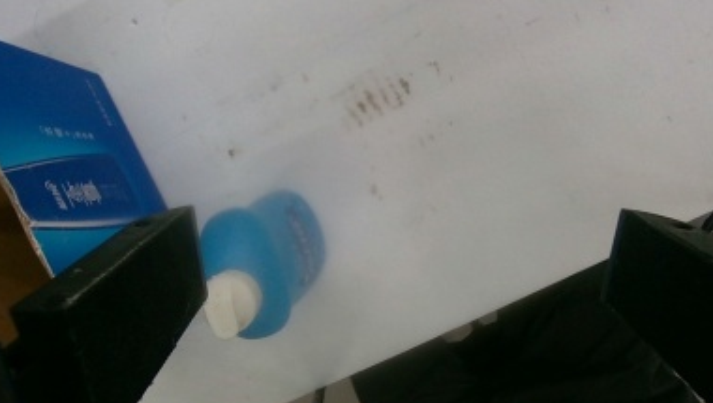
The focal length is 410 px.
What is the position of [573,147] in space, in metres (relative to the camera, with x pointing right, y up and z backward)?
(0.206, 0.052, -0.384)

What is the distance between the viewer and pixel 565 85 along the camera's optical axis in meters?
0.378

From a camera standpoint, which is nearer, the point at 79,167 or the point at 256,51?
the point at 79,167

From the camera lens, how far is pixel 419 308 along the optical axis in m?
0.410

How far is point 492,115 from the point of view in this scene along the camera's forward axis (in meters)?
0.385

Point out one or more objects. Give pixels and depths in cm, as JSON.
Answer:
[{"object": "blue cardboard box", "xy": [57, 169], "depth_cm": 29.4}, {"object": "white paper", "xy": [528, 122], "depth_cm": 38.4}, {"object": "blue bottle", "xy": [271, 253], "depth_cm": 25.3}]

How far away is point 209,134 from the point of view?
0.404 m

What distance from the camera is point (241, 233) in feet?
0.819

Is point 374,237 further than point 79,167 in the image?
Yes

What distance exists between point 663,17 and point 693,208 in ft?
0.595

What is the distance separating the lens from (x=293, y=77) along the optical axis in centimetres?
39.3

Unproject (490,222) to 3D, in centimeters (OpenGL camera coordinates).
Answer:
(13.1, -2.0, -39.6)

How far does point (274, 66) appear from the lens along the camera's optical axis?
0.393 m

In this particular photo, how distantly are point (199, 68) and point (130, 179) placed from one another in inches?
4.88

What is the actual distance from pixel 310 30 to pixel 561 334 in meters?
0.477

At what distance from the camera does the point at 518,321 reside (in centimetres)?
55.5

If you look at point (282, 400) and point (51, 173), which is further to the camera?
point (282, 400)

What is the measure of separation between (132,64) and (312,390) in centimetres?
37.7
